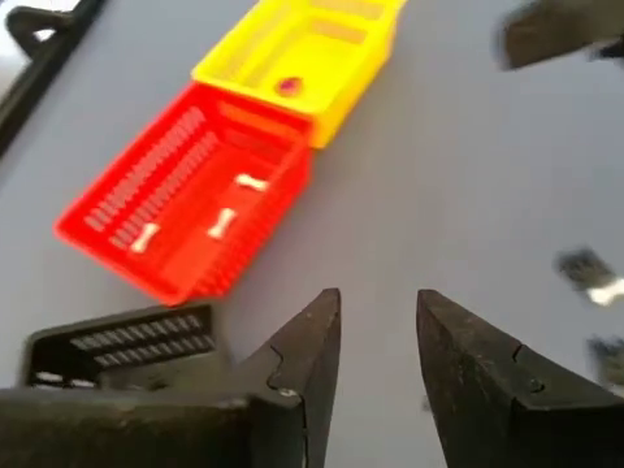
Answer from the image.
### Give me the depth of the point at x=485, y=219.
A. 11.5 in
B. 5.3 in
A.

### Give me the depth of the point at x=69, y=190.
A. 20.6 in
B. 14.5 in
B.

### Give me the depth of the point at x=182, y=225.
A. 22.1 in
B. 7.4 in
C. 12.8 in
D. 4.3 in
C.

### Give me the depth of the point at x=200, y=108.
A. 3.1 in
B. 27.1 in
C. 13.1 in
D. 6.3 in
C.

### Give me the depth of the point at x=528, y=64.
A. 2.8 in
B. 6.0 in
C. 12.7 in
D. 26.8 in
B.

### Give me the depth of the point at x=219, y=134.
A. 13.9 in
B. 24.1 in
A.

